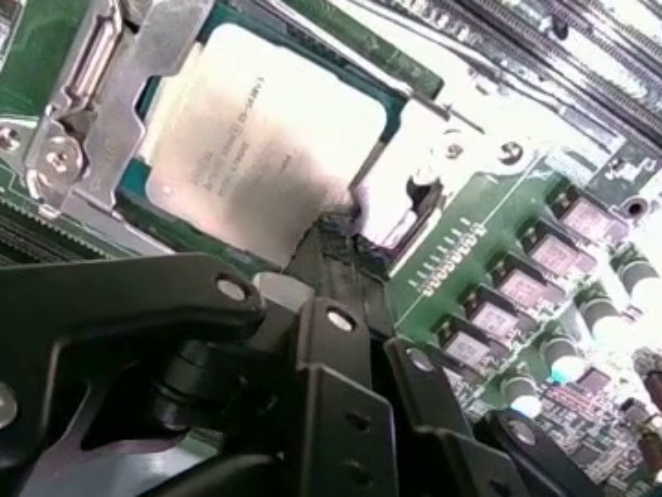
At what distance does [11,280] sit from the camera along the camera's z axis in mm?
86

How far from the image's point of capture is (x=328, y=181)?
0.156 meters

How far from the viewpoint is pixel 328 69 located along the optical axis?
0.148 meters

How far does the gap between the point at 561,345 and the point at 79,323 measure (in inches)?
5.10

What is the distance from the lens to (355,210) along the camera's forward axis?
159 millimetres

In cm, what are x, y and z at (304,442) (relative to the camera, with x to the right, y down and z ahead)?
(-0.3, 2.2, 8.2)

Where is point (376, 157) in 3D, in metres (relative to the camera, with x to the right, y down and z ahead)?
(0.009, -0.018, 0.154)

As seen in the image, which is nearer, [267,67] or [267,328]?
[267,328]

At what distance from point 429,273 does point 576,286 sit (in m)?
0.035

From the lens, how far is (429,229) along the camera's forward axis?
0.161 metres

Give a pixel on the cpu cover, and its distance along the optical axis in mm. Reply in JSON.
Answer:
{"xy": [105, 57], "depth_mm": 146}

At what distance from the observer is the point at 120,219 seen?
165 mm

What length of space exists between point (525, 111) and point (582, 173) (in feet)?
0.067

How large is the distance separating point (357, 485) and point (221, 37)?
0.306ft

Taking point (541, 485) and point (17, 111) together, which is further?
point (17, 111)

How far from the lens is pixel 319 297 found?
0.128 metres

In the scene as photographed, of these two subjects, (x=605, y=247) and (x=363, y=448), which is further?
(x=605, y=247)

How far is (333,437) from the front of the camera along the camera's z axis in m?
0.085
